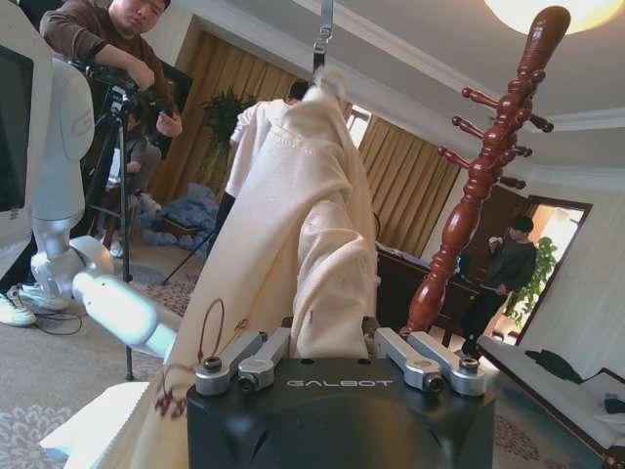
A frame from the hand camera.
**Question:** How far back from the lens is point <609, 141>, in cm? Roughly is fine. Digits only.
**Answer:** 330

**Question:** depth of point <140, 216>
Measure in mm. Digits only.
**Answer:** 3684

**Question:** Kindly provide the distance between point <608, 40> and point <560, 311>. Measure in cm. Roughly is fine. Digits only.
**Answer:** 276

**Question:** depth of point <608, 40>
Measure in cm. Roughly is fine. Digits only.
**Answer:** 229

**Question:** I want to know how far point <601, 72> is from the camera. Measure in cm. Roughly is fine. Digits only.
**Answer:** 263

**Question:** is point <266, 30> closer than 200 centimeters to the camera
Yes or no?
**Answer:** no

